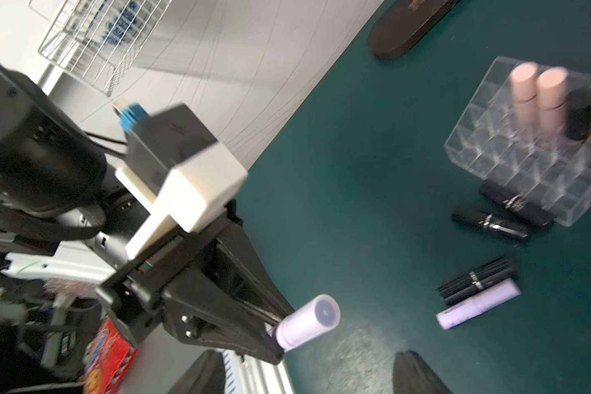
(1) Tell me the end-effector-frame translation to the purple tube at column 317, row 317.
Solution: Right: 0.007m / down: 0.029m / forward: 0.049m.
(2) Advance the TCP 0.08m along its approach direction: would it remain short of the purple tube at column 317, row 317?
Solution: No.
